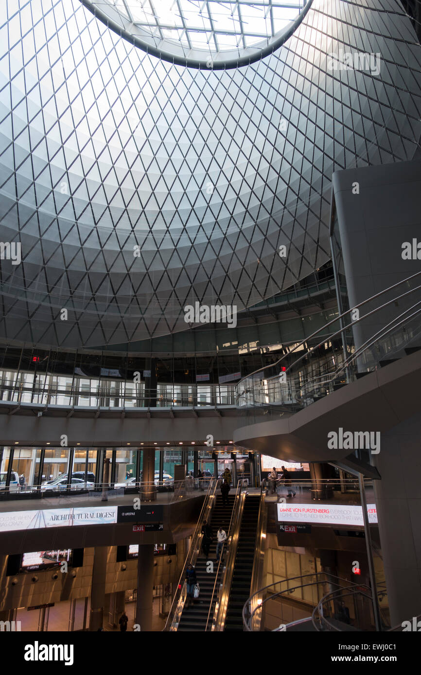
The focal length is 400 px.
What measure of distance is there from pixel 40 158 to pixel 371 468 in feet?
117

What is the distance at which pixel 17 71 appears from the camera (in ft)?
98.7

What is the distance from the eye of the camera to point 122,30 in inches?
1302

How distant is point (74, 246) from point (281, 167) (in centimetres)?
2121

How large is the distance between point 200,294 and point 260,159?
1445cm

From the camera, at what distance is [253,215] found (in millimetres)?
39875

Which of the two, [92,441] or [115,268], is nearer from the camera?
[92,441]

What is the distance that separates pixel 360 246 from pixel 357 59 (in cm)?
2183

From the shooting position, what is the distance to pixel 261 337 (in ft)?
135

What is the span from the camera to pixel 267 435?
556 inches

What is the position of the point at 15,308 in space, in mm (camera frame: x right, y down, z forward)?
(-17393, -2584, 35375)

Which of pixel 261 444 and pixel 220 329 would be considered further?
pixel 220 329

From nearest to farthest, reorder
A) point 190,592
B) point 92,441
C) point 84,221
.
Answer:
point 190,592 → point 92,441 → point 84,221

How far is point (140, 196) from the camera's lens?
132ft

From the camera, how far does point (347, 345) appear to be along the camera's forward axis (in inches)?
455

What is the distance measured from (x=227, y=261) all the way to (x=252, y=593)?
30170 mm

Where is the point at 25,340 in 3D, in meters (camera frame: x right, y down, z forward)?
(-16.83, 0.24, 35.94)

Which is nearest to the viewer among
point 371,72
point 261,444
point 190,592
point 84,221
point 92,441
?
point 261,444

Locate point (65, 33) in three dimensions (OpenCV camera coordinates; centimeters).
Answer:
(-1141, -2403, 3125)

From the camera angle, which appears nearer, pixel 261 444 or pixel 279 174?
pixel 261 444

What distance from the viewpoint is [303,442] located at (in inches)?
476

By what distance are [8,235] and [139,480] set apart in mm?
31067

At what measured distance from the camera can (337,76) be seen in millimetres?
30797
